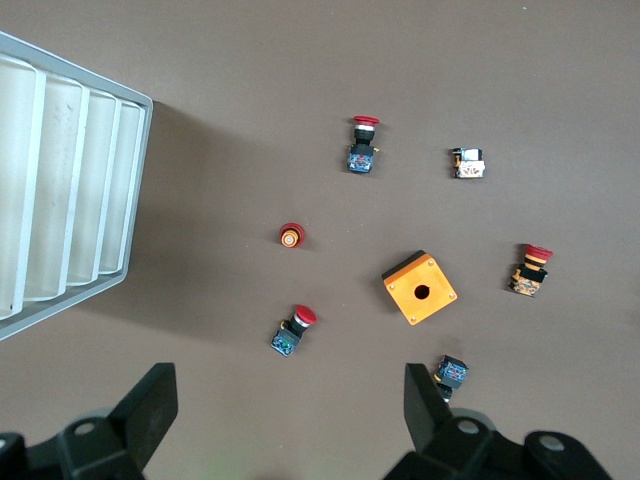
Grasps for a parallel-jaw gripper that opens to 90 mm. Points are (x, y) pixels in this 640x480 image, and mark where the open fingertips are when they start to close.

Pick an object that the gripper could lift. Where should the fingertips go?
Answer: [[287, 249], [296, 220]]

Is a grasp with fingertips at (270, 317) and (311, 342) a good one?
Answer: Yes

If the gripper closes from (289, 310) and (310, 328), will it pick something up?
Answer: Yes

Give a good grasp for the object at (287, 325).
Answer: [[277, 321], [306, 333]]

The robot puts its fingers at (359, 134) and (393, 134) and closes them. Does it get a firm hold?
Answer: No

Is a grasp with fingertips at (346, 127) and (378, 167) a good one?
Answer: Yes

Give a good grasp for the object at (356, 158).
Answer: [[343, 143], [379, 148]]

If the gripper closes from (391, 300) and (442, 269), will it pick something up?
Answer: Yes

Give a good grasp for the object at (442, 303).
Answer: [[391, 301], [443, 269]]

